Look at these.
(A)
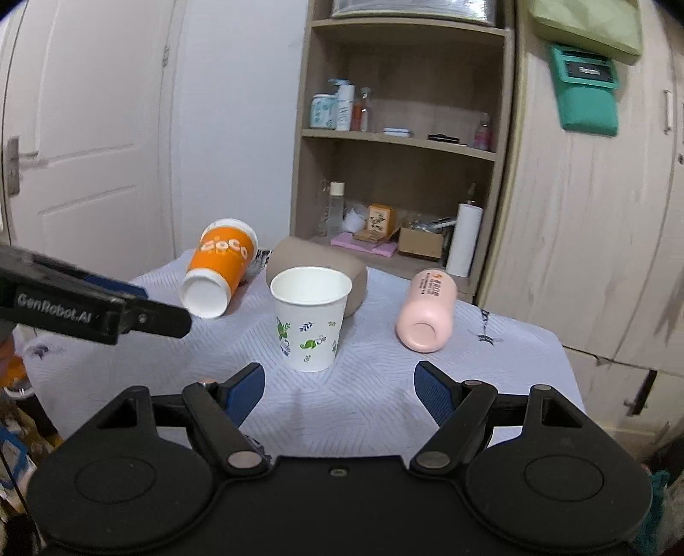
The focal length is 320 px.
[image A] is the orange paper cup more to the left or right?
Left
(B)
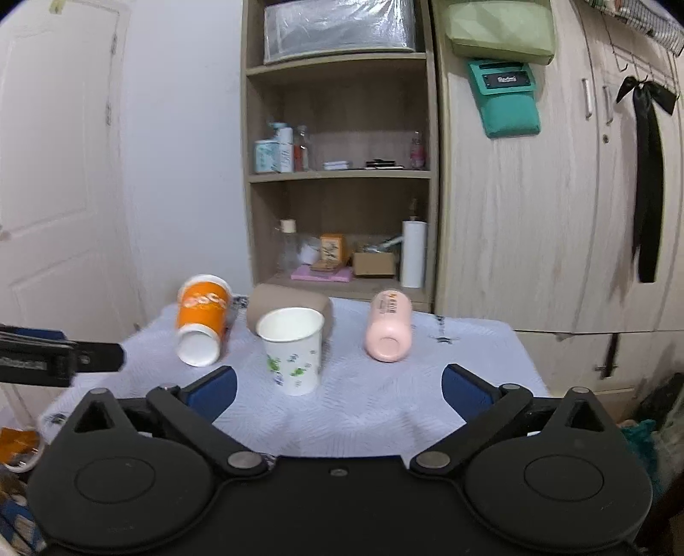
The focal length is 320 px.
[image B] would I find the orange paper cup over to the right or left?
Left
